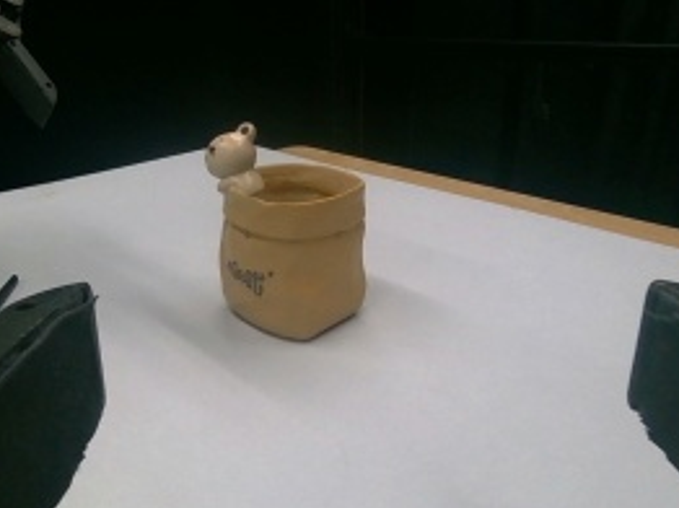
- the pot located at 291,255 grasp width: 7.6 cm.
